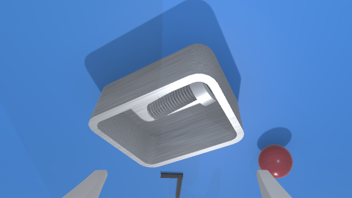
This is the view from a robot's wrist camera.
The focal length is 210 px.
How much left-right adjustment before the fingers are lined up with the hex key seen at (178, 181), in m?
Should be 0.024 m to the left.
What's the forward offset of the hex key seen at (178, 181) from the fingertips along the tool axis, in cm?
Looks like 13.0 cm.
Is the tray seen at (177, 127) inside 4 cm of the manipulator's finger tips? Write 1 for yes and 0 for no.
0
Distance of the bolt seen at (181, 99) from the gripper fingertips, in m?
roughly 0.062 m
